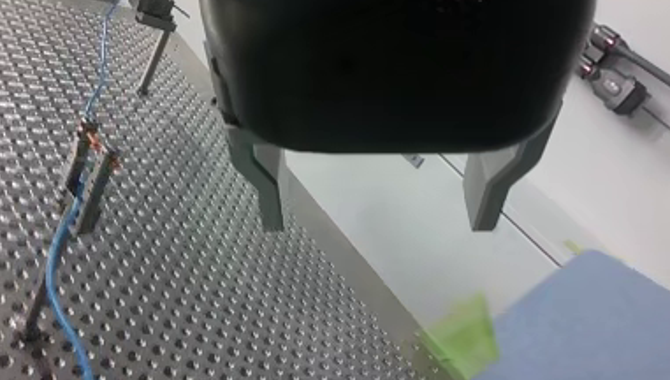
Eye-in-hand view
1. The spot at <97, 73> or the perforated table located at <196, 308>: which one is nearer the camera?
The perforated table located at <196, 308>
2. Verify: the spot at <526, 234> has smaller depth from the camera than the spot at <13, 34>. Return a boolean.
False
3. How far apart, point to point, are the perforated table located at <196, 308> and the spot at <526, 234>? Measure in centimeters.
71.9 cm
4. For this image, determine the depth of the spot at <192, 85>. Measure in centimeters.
80.7 cm
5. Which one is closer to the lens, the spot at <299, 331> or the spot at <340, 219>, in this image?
The spot at <299, 331>
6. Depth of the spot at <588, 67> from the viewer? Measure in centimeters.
106.5 cm
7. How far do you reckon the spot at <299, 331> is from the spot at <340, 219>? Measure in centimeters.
75.0 cm
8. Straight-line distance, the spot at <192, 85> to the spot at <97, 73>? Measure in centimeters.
15.1 cm
